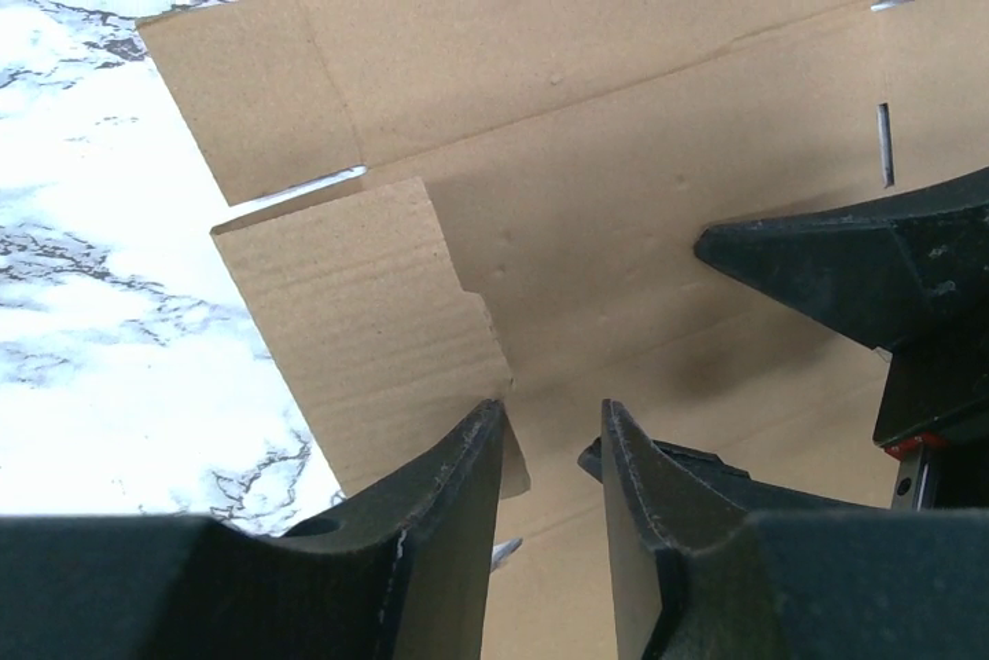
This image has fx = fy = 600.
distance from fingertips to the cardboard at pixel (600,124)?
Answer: 0.097 m
